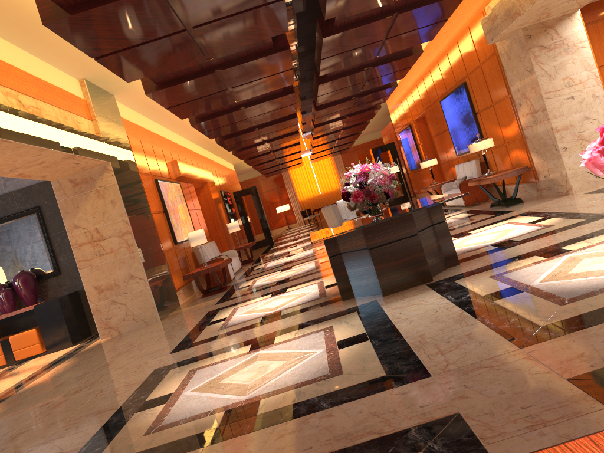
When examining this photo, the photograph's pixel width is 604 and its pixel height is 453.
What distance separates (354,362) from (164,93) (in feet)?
18.0

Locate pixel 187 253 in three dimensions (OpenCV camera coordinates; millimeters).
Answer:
(-2591, 1097, 11866)

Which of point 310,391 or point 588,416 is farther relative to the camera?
point 310,391

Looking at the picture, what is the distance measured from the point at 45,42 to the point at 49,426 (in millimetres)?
4917

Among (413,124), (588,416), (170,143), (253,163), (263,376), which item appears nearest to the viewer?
(588,416)

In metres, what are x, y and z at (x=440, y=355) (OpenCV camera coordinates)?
(0.83, 0.90, 3.12)

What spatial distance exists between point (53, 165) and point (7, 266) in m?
3.29

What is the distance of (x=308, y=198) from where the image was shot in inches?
1289

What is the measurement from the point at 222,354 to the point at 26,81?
443 cm

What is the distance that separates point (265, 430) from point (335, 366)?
831 millimetres

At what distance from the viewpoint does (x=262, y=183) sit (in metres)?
32.9

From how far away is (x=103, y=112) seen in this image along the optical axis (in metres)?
8.99

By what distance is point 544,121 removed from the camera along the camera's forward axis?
8.38 metres

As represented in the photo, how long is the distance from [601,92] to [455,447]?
7.84 metres

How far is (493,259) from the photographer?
5.30 metres

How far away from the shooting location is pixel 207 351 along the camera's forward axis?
5.21m

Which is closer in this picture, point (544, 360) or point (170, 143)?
point (544, 360)

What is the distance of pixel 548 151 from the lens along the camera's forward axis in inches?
337

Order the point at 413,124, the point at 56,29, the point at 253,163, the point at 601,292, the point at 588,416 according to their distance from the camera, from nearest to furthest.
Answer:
the point at 588,416 < the point at 601,292 < the point at 56,29 < the point at 413,124 < the point at 253,163

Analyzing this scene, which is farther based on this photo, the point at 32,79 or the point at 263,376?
the point at 32,79

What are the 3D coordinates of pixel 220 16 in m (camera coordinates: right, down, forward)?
(-0.86, -2.01, 5.53)

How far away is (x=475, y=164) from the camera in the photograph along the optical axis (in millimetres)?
11274

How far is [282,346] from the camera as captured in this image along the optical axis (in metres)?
4.50
